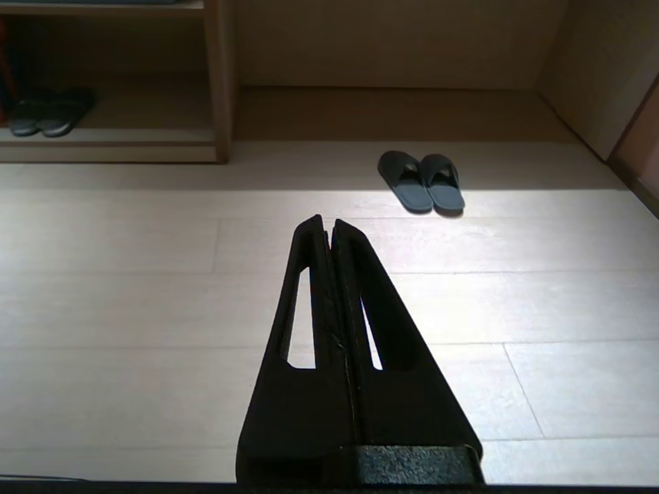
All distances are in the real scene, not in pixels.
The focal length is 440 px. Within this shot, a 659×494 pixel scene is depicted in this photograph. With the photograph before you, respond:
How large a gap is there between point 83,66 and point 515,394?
1.694 meters

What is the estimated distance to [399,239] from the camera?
1134 mm

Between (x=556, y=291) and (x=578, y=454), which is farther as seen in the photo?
(x=556, y=291)

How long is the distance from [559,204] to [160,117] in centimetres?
120.4

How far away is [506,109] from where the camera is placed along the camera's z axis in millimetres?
1706

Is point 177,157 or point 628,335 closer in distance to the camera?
point 628,335

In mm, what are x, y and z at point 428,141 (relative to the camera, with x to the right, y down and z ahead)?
(321, -348, 1492)

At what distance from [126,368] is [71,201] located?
57.1cm

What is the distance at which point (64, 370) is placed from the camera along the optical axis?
784 mm

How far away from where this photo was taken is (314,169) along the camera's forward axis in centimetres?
133.3

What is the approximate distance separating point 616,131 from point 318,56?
1013 mm

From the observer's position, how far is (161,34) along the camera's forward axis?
1496 millimetres

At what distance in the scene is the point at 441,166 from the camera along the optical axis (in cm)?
130.2

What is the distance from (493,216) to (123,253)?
95.9cm

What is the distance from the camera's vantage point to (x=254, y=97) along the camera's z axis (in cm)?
162.7

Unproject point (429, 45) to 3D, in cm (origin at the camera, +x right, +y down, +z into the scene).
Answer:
(36.5, -74.6, 166.6)

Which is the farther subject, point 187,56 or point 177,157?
point 187,56

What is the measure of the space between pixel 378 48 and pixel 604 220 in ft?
3.143

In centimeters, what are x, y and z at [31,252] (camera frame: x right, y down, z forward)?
(-70.7, 1.2, 99.1)

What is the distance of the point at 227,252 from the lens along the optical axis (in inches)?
41.42

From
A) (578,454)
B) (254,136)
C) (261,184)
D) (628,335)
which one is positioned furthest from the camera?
(254,136)

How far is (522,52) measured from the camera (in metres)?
1.723

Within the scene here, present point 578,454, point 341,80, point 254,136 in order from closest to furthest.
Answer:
point 578,454 → point 254,136 → point 341,80
